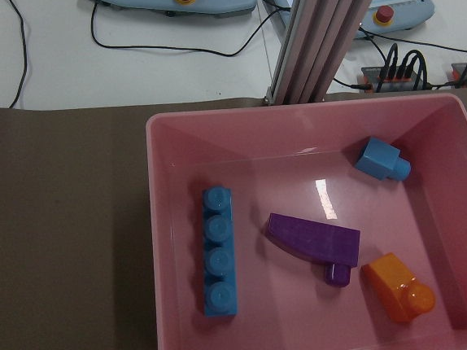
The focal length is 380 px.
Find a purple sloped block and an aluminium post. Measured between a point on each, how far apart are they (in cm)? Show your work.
Purple sloped block: at (313, 240), depth ≈ 38.4 cm
Aluminium post: at (317, 32), depth ≈ 35.5 cm
Difference across the image ≈ 20.1 cm
Depth difference = 38.4 − 35.5 = 2.9 cm
Distance = √(difference across the image² + depth difference²) = √(20.1² + 2.9²) = 20.3 cm
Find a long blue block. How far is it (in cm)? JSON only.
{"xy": [220, 249], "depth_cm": 36.3}
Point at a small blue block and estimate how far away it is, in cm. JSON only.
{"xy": [381, 160], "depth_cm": 43.5}
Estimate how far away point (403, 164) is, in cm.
44.1
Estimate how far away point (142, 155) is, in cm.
43.8
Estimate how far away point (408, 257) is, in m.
0.424
